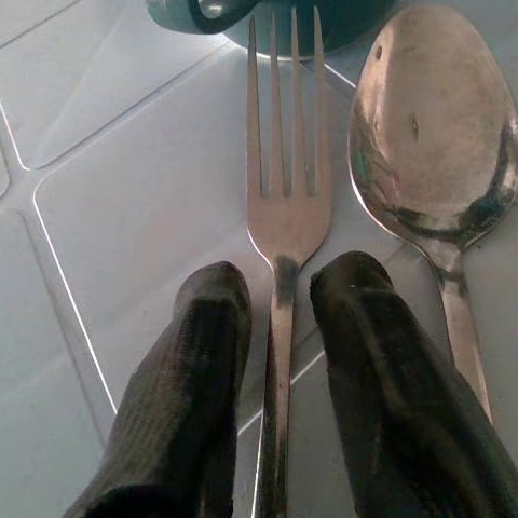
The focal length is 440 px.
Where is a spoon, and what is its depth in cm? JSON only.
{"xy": [437, 131], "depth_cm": 11.0}
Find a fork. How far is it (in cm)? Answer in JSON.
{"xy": [289, 225], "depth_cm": 11.4}
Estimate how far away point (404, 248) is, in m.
0.106
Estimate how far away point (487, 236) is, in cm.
10.5
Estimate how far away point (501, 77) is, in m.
0.112
